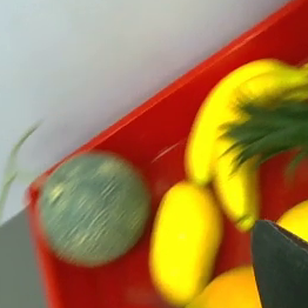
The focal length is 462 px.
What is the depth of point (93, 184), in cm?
46.5
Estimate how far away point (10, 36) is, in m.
0.469
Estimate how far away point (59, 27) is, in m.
0.477
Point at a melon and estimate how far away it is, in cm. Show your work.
Location: (94, 208)
Endpoints: (45, 233), (144, 183)
Apparent span = sqrt((144 - 45)^2 + (233 - 183)^2) = 111 px
Actual span: about 11.5 cm
Distance from the camera = focal length * actual span / apparent span = 462 * 11.5 / 111 = 47.9 cm
